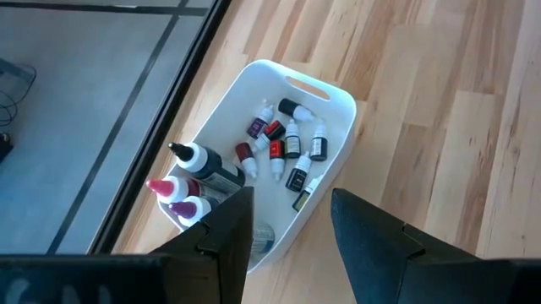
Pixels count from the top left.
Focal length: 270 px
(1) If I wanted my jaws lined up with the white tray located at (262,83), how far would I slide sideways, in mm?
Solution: Left 23 millimetres
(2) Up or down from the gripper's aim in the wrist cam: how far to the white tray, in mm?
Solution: Up 24 millimetres
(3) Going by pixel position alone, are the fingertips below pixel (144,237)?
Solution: No
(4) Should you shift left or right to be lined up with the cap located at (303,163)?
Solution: Right
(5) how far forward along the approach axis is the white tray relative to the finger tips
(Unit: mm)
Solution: 238 millimetres
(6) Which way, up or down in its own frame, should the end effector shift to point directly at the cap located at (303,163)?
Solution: Down
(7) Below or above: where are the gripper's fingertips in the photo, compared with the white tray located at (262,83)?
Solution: Below
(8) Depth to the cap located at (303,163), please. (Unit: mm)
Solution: 314 millimetres
